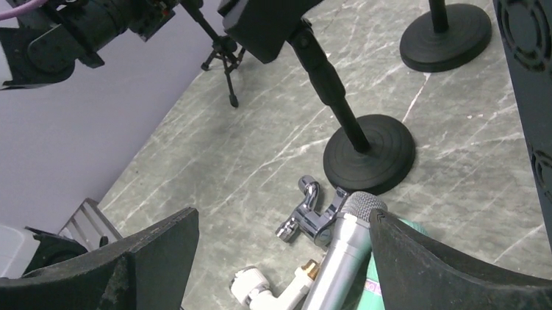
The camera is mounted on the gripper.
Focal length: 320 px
**Which vertical rule-of-thirds line is the black mount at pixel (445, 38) farther from: left or right?**
left

**In which direction, left or right, would the black mount travel across the frame if it were brought toward the middle?**
left

